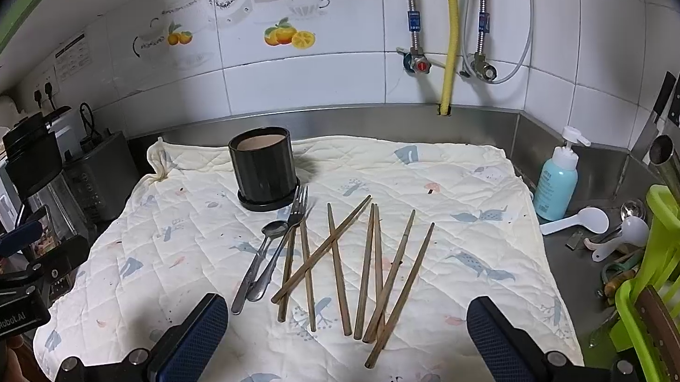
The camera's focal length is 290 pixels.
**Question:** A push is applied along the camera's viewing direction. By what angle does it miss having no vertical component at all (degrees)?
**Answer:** 33

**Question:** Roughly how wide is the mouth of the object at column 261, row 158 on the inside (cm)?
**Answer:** 9.9

